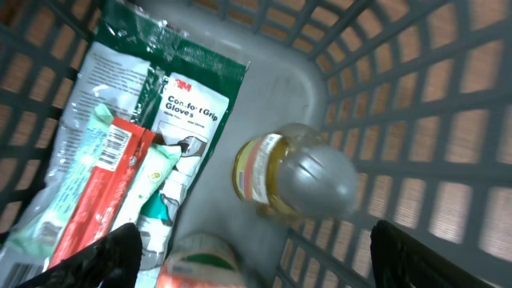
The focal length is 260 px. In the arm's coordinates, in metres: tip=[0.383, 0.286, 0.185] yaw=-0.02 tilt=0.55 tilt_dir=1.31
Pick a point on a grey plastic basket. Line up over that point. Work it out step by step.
Grey plastic basket: at (381, 70)
Going straight down, the gripper lands at: (231, 191)
Error right in the image ≈ 0.106 m
Error up in the image ≈ 0.097 m
Image right, in the arm's axes = (cos(yaw), sin(yaw)) = (cos(-0.02), sin(-0.02)) = (1.000, -0.020)
Image up, in the arm's axes = (-sin(yaw), cos(yaw)) = (0.020, 1.000)
Move = error right × image right + error up × image up = 0.106 × (1.000, -0.020) + 0.097 × (0.020, 1.000) = (0.108, 0.095) m
New position = tip + move = (0.383, 0.286) + (0.108, 0.095) = (0.491, 0.381) m
Length of the move = √(0.108² + 0.095²) = 0.144 m
Lined up already (within 0.02 m)? 0.144 ≥ 0.02, so no
